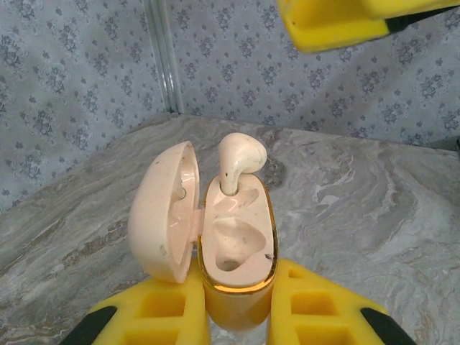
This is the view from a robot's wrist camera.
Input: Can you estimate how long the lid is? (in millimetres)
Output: ~39 millimeters.
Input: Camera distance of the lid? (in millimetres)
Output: ~73 millimeters.
